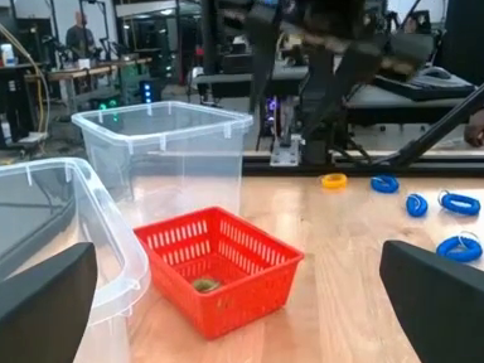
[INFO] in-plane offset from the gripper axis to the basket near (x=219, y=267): 1 centimetre right and 18 centimetres down
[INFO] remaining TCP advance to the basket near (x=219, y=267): 29 centimetres
